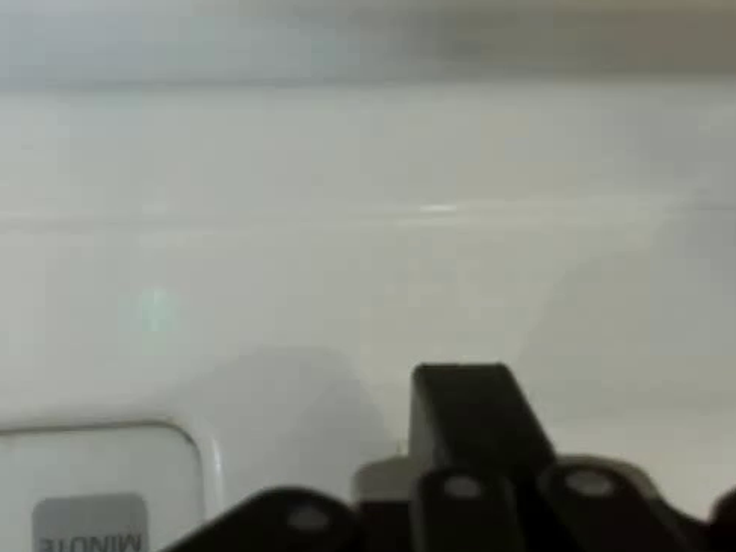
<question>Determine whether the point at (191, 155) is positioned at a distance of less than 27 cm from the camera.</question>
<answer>Yes.</answer>
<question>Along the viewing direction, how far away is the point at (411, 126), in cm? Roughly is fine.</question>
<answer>Depth: 22 cm.</answer>
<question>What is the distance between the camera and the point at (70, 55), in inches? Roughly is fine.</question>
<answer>Around 11 in.</answer>
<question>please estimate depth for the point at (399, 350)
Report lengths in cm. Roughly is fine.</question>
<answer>Somewhere near 20 cm.</answer>
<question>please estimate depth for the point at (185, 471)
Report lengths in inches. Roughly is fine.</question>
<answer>Roughly 7 in from the viewpoint.</answer>
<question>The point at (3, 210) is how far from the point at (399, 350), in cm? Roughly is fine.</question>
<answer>Looks like 7 cm.</answer>
